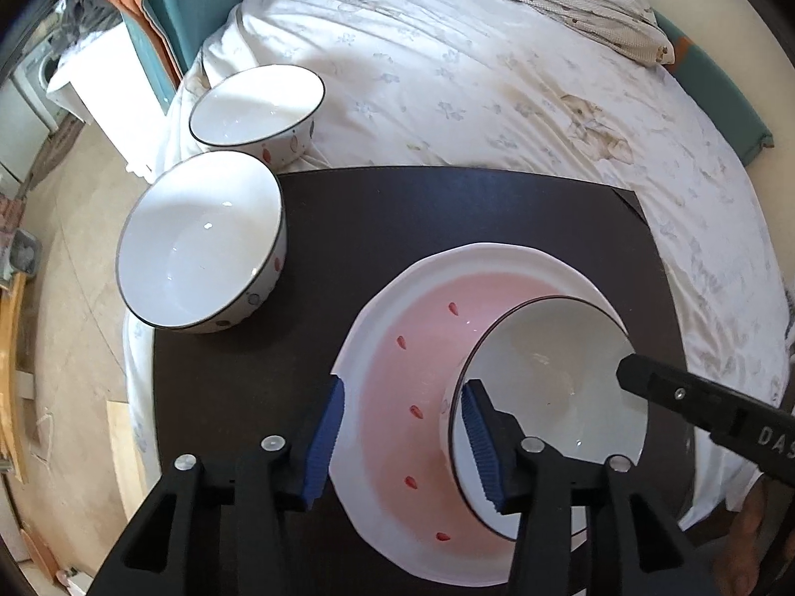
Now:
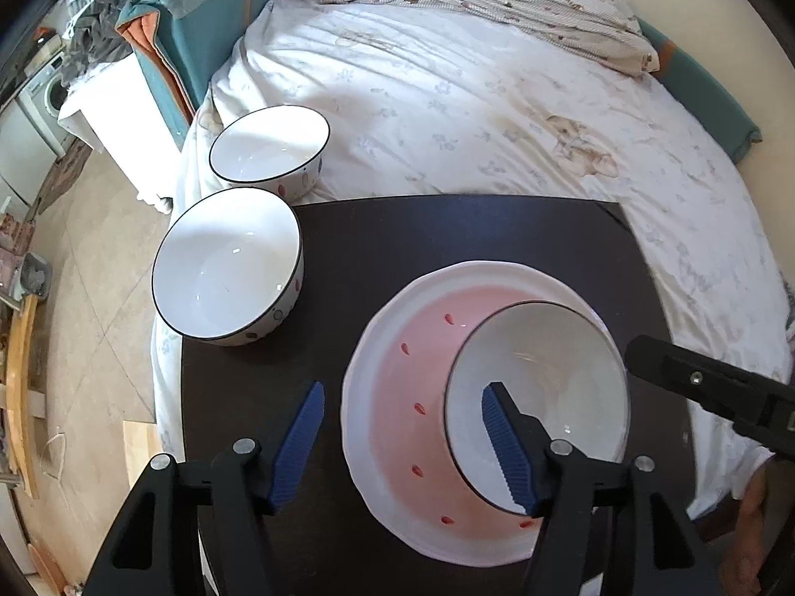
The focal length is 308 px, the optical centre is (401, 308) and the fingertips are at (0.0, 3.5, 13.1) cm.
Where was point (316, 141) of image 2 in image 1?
[309, 102]
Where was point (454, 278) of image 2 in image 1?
[460, 262]
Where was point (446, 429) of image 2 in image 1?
[451, 437]
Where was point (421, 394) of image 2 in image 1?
[418, 395]
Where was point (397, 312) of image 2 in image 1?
[394, 300]
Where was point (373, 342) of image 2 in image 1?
[365, 332]
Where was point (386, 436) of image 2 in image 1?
[377, 441]
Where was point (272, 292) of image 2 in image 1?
[248, 273]
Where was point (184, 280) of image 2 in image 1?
[153, 257]
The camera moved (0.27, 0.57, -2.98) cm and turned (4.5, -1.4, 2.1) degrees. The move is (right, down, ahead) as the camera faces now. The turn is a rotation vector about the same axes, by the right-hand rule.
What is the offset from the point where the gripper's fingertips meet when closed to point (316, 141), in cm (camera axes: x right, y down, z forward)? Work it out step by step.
Same point in image 1: (309, 102)
Lens distortion: too large to triangulate
Depth by eye ~ 24.1 cm
Right of the camera ~ -7.7 cm
Down from the camera ~ -15.1 cm
From the fingertips = (right, down, depth) - fingertips = (-7.7, -15.1, 24.1) - (0.0, 3.5, 13.1) = (-7.7, -18.6, 11.0) cm
Would the fingertips close on that exact spot? no
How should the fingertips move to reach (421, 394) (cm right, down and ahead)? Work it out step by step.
Same point in image 1: (418, 395)
Lens distortion: small
Without the rotation = (418, 395) rotated by (-4.5, 1.4, -2.1) degrees = (430, 421)
Disparity in y = 421 - 394 = 27 px
Pixels from centre = 421 - 308 = 113 px
Depth = (focal length * move down - pixels from centre * move ahead) / disparity = (308 * 0.57 - 113 * (-2.98)) / 27 = (175.56 - (-336.74)) / 27 = 512.3 / 27 = 19.0 cm
Right of the camera = (x - centre x) * depth / focal length = (421 - 401) * 19.0 / 308 = 1.2 cm
Down from the camera = (y - centre y) * depth / focal length = (394 - 308) * 19.0 / 308 = 5.3 cm
From the fingertips = (right, down, depth) - fingertips = (1.2, 5.3, 19.0) - (0.0, 3.5, 13.1) = (1.2, 1.8, 5.9) cm
Would the fingertips close on that exact spot? no
